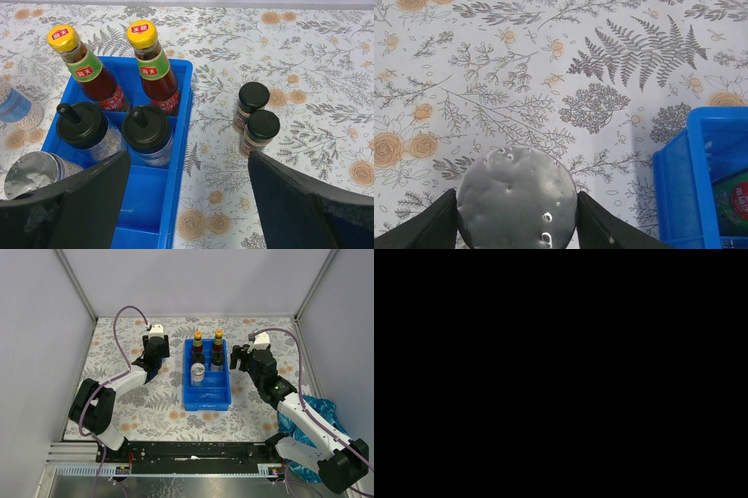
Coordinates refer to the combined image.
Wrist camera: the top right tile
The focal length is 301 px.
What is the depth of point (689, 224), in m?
0.215
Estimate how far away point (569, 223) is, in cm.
12.9
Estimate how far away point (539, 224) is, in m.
0.125
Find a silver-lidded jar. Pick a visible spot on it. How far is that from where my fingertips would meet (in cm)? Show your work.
Where the fingertips would meet: pixel (519, 197), depth ≈ 14.9 cm
Silver-lidded jar: pixel (517, 207), depth ≈ 12.6 cm
Ahead = object depth − fingertip depth = 12.6 − 14.9 = -2.3 cm
Right of the fingertips ≈ 0.0 cm
Down from the fingertips ≈ 0.1 cm
Total distance = √(ahead² + right² + down²) = √((-2.3)² + 0.0² + 0.1²) = 2.3 cm
